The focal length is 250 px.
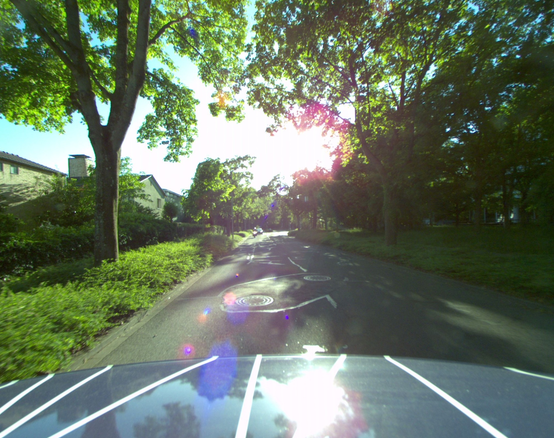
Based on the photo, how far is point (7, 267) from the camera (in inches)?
268

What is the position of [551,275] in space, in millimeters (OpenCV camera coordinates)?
(6063, 1262, 5940)

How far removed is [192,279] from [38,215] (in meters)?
16.0

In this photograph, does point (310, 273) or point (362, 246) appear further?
point (362, 246)

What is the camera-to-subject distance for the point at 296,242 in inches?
1214

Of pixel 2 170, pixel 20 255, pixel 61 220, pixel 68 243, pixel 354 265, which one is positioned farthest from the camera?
pixel 61 220

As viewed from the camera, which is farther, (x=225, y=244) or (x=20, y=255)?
(x=225, y=244)

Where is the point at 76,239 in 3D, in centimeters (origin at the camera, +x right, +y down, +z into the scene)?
(-828, 84, 964)

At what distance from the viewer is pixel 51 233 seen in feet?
37.5

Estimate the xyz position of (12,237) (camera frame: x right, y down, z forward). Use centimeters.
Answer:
(-849, 59, 736)

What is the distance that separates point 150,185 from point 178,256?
960 inches

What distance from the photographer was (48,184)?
1669 centimetres

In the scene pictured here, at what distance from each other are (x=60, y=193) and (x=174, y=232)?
312 inches

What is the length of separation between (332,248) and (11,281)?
54.4 ft

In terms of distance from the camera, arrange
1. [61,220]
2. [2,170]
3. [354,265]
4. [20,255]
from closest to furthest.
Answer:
[20,255] → [354,265] → [2,170] → [61,220]

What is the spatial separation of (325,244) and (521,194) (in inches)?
1044

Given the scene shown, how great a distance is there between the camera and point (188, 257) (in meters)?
8.69

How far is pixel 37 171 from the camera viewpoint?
1601 centimetres

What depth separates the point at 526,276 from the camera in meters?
6.46

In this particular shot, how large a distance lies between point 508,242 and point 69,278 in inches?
782

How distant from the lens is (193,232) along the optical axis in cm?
2796

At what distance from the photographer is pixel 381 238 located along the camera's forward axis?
25.9 metres

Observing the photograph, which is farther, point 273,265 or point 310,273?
point 273,265
